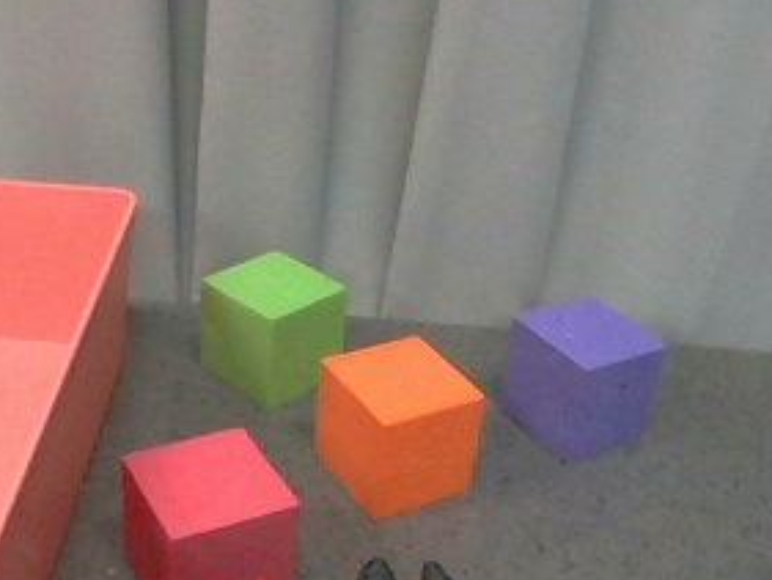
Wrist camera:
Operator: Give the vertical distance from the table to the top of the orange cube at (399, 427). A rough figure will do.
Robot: It reaches 6 cm.
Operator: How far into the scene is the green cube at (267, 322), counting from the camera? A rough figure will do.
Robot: Depth: 60 cm.
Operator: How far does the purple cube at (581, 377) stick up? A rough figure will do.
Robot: I'd say 6 cm.
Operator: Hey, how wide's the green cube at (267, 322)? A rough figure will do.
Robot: 8 cm, roughly.
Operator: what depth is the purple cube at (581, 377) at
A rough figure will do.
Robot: The depth is 57 cm.
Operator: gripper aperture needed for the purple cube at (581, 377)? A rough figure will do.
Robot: About 8 cm, judging by the image.
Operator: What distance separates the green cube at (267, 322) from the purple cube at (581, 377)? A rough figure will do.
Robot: I get 17 cm.
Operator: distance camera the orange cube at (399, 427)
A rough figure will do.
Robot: It's roughly 52 cm from the lens.
